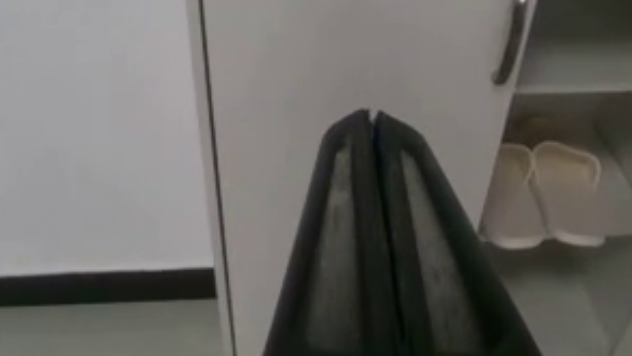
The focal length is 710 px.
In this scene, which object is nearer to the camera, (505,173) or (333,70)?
(333,70)

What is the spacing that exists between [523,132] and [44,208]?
64.7 cm

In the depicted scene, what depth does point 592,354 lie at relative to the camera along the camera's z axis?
92.4 centimetres

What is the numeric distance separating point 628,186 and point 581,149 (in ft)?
0.241

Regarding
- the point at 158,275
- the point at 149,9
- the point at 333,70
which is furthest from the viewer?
the point at 158,275

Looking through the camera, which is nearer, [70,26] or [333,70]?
[333,70]

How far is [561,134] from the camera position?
2.968 ft

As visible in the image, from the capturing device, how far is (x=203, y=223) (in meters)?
1.017

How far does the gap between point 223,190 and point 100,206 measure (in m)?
0.458

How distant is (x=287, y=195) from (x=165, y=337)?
22.14 inches

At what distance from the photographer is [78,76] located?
82.7cm

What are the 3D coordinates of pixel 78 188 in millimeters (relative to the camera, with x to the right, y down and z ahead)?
(-318, 14, 950)

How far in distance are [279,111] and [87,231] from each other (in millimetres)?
582

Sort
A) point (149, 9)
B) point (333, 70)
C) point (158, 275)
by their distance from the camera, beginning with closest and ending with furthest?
1. point (333, 70)
2. point (149, 9)
3. point (158, 275)

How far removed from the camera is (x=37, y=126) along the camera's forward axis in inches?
34.40

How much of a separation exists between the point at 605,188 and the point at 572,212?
8.0 cm

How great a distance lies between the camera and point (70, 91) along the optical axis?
0.841m

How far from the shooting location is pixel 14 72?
820mm

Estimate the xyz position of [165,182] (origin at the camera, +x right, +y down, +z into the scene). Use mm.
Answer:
(-204, 6, 956)

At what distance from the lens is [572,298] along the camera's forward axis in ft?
3.227

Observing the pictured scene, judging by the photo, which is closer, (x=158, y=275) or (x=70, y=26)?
(x=70, y=26)

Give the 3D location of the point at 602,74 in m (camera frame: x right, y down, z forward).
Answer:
(0.272, -0.098, 0.667)

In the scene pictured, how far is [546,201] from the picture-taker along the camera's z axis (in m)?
0.813
